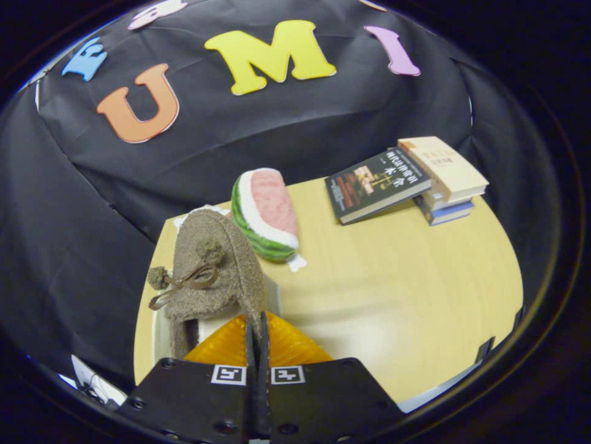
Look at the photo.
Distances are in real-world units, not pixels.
* **point (303,177) to point (230,88) dist:** 476mm
* **measured depth of point (345,105):** 558mm
* **greater camera distance (point (102,226), point (418,299)):** Point (102,226)
